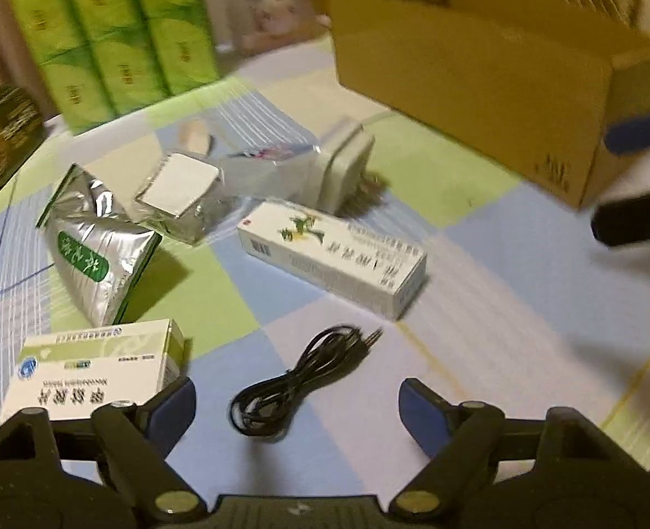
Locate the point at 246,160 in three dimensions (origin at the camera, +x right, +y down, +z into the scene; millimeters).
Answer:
(-57, -77, 292)

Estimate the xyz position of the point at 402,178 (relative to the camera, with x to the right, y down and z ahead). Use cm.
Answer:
(6.6, -7.4, 34.5)

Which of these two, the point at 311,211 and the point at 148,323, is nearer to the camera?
the point at 148,323

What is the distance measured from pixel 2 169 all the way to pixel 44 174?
0.293 feet

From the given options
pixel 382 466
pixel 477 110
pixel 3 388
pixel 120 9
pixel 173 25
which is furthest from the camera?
pixel 173 25

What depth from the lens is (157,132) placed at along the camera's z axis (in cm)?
46.8

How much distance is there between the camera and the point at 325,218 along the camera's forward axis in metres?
0.278

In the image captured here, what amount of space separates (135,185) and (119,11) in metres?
0.270

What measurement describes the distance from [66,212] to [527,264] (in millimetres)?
361

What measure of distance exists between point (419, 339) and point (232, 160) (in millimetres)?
183

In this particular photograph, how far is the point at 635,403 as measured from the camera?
0.181m

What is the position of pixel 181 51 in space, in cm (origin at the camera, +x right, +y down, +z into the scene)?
(-19.7, -30.5, 50.4)

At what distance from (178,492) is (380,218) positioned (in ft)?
0.890

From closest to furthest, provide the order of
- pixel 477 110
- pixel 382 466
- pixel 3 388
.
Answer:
1. pixel 382 466
2. pixel 3 388
3. pixel 477 110

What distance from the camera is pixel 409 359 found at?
0.739ft

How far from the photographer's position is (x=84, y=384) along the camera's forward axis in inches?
7.96

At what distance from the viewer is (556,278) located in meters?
0.252

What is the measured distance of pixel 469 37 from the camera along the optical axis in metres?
0.287

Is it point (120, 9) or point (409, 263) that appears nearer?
point (409, 263)

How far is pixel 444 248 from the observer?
0.283m

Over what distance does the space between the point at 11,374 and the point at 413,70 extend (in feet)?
1.460

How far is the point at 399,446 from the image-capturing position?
0.190 metres

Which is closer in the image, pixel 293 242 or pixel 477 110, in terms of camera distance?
pixel 293 242
